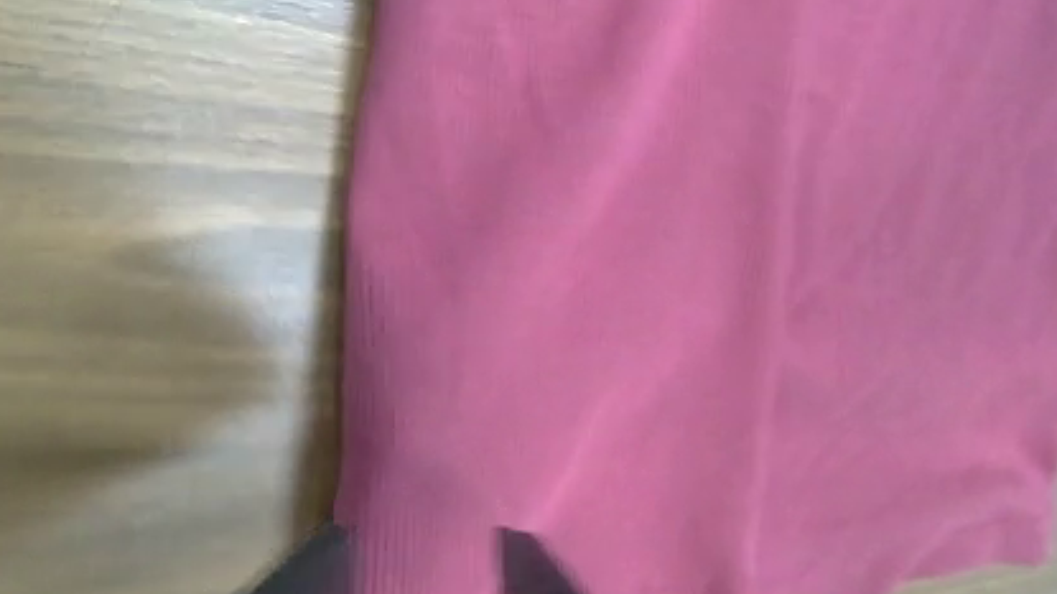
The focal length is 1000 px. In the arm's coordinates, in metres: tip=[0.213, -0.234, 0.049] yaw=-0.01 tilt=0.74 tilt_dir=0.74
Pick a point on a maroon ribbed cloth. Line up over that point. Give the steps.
Maroon ribbed cloth: at (752, 115)
Spot straight below the gripper: (308, 460)
Offset right in the picture ≈ 0.101 m
Offset up in the picture ≈ 0.054 m
Picture right, in the arm's axes = (cos(yaw), sin(yaw)) = (cos(-0.01), sin(-0.01)) = (1.000, -0.010)
Picture up, in the arm's axes = (-sin(yaw), cos(yaw)) = (0.010, 1.000)
Move = offset right · picture right + offset up · picture up = 0.101 · (1.000, -0.010) + 0.054 · (0.010, 1.000) = (0.102, 0.053) m
Goal = tip + move = (0.213, -0.234) + (0.102, 0.053) = (0.315, -0.181) m
Length of the move = √(0.102² + 0.053²) = 0.115 m
Lined up before the move (within 0.02 m)? 0.115 ≥ 0.02, so no
